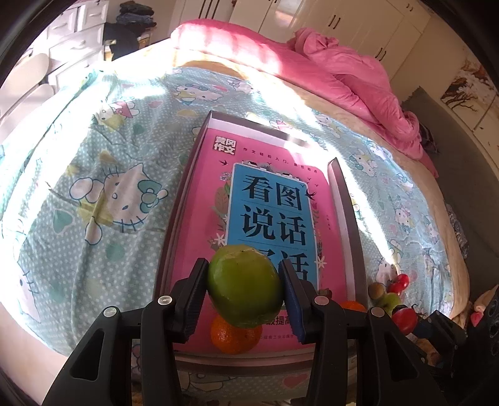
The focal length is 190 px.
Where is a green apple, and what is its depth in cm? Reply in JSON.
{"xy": [244, 285], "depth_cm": 9.2}
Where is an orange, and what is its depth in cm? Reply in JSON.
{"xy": [234, 335], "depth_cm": 12.2}
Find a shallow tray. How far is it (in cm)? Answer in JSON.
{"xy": [179, 218], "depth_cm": 18.4}
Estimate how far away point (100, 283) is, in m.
0.127
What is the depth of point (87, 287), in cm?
12.0
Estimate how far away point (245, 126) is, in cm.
26.7
